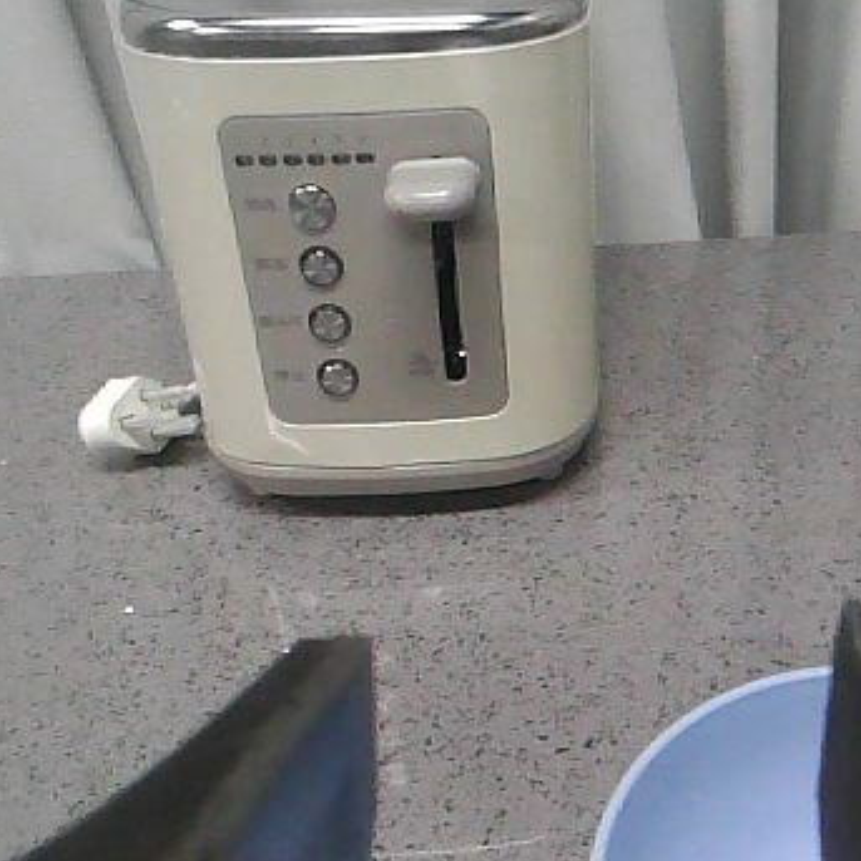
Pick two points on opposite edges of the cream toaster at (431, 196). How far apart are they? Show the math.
True span ≈ 14.2 cm
Opposite edges: (156, 204), (590, 192)
Span in pixels = √((590 − 156)² + (204 − 192)²) = 434 px
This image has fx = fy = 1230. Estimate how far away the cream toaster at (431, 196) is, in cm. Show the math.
Distance = focal length × true span / span in pixels = 1230 × 14.2 / 434 = 40.2 cm
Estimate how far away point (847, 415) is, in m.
0.513
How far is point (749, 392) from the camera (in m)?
0.532
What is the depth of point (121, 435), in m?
0.480
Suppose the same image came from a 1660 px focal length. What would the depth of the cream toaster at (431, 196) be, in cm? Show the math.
Distance = focal length × true span / span in pixels = 1660 × 14.2 / 434 = 54.3 cm
